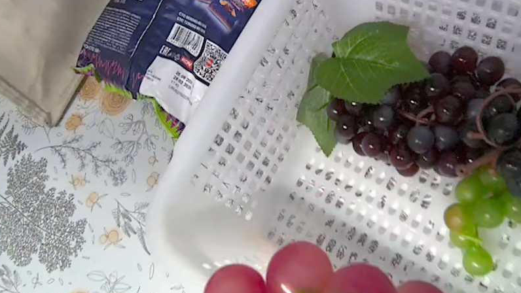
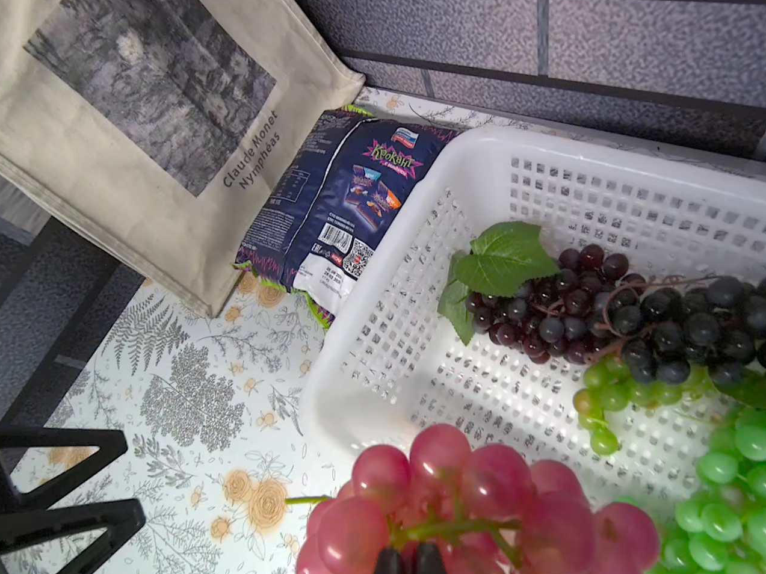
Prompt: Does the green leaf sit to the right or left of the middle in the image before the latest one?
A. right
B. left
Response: A

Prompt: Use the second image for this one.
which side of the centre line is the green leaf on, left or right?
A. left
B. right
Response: B

